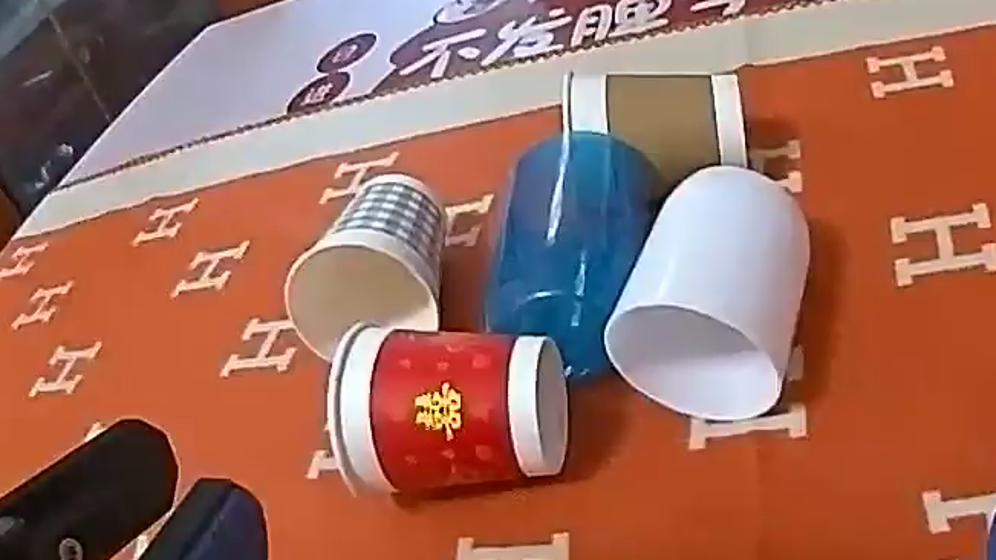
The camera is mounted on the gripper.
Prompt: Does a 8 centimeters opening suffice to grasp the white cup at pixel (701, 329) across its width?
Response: Yes.

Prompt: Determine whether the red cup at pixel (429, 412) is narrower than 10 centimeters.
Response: Yes.

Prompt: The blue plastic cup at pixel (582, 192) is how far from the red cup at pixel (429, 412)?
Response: 12 centimeters.

